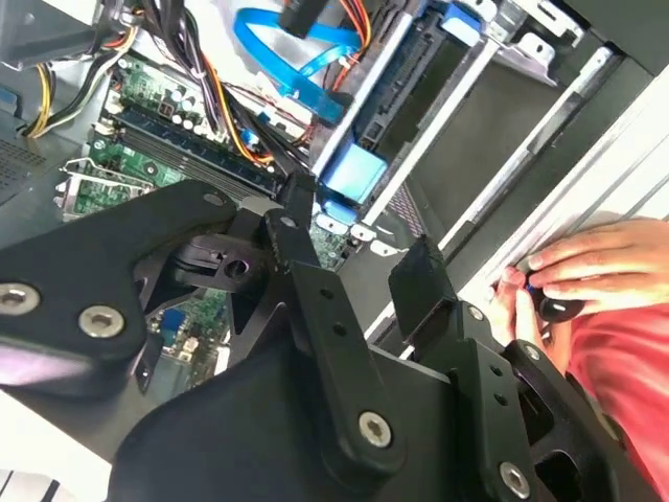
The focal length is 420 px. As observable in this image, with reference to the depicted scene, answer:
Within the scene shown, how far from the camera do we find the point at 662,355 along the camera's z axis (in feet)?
1.90

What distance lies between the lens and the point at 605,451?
0.281 ft

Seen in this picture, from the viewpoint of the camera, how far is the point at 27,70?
31.6cm

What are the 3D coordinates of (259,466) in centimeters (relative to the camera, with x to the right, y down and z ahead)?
(-1.0, 3.0, 5.7)

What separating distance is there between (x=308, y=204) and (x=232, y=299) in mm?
43

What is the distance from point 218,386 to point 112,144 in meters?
0.33

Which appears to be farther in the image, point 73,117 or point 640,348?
point 640,348

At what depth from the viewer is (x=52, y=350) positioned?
2.17 inches

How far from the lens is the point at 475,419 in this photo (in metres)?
0.07

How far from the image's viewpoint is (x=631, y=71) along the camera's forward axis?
0.578ft

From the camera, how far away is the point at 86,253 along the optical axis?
0.233 ft

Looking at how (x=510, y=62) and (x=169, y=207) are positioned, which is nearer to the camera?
(x=169, y=207)

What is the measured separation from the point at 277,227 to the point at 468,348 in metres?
0.06

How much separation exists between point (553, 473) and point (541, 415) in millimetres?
13

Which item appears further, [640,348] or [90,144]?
[640,348]

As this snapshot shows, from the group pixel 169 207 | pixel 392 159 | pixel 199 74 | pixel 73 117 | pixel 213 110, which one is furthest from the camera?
pixel 73 117

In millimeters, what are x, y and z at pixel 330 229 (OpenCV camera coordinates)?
(-1, -11, 229)

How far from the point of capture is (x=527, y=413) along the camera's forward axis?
0.342ft

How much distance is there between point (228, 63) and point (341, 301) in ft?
0.99

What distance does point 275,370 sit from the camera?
7.2cm

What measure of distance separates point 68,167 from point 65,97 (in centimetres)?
5.5

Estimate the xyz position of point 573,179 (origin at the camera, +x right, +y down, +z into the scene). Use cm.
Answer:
(23.3, -6.7, 39.7)

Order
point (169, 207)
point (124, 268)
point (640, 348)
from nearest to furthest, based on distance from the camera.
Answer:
1. point (124, 268)
2. point (169, 207)
3. point (640, 348)
